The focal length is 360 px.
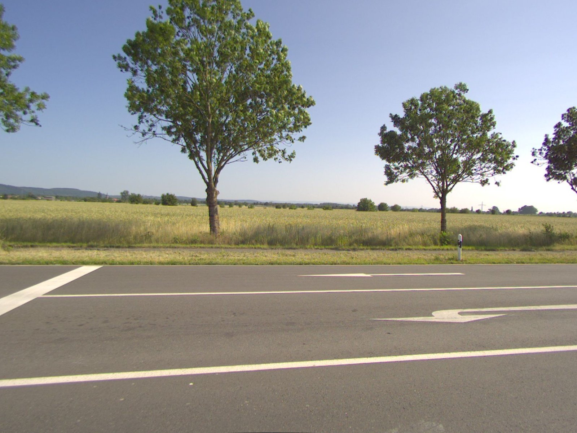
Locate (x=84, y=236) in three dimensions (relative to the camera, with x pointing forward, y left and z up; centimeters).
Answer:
(1753, 1034, -98)

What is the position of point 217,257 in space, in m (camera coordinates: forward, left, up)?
(11.56, 2.34, -1.30)

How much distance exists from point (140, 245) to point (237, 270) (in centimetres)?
980

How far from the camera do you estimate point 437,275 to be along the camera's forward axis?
30.0 feet

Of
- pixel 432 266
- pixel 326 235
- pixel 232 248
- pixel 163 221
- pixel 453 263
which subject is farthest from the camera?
pixel 163 221

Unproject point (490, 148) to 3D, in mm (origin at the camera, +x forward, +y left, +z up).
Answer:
(19875, -10971, 3550)

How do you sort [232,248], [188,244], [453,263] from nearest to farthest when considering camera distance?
[453,263]
[232,248]
[188,244]

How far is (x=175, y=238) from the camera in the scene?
18284 millimetres

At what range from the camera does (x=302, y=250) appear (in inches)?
606

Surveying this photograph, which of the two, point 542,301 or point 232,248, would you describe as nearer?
point 542,301

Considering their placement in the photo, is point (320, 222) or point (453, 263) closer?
point (453, 263)

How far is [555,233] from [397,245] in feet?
49.1

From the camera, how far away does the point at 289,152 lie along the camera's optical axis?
2001cm

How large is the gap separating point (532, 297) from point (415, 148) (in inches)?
643

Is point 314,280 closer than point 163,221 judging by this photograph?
Yes

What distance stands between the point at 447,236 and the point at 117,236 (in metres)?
19.6

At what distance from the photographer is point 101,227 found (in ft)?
62.9

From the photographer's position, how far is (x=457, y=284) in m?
8.01

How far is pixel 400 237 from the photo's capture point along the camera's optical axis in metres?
22.5

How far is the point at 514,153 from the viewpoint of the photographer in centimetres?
2263

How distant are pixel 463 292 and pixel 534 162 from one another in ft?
83.6

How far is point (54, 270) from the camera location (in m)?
8.08

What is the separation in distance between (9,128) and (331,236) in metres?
18.6
